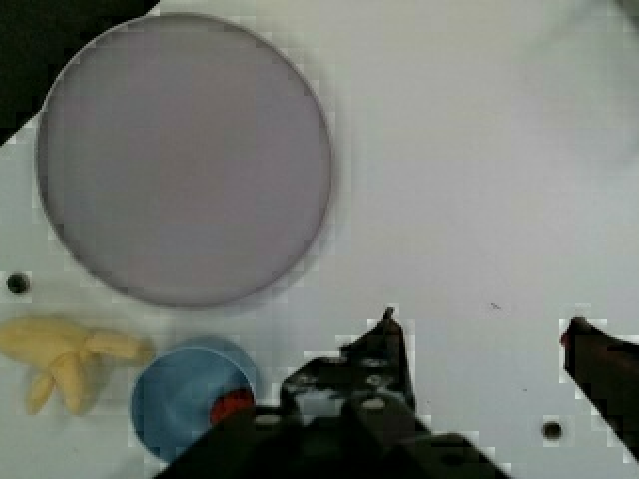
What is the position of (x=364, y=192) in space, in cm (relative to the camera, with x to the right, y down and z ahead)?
(3.9, -4.1, 53.4)

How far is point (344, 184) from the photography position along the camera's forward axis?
536mm

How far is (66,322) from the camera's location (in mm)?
555

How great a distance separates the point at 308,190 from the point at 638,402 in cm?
41.8

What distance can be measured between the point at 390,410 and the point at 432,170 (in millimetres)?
441

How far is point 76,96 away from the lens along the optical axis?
529 millimetres

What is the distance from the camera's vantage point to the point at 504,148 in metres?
0.52

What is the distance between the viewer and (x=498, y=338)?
51.7 cm

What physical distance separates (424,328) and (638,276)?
7.36 inches

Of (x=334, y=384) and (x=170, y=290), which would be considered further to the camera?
(x=170, y=290)

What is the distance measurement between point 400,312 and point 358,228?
81 mm

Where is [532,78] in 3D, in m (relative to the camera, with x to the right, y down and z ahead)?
(0.184, -0.140, 0.520)

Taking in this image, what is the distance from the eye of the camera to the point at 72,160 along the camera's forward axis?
54.7cm

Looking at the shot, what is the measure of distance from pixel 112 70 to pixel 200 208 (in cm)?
13.4

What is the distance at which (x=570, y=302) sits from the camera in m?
0.51

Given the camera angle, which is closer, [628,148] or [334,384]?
[334,384]

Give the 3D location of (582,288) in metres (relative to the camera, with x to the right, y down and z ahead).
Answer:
(0.224, 0.042, 0.510)

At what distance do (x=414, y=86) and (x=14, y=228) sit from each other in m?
0.37

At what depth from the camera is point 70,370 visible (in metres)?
0.53

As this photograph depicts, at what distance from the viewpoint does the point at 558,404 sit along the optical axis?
1.676 ft

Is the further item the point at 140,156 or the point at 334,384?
the point at 140,156
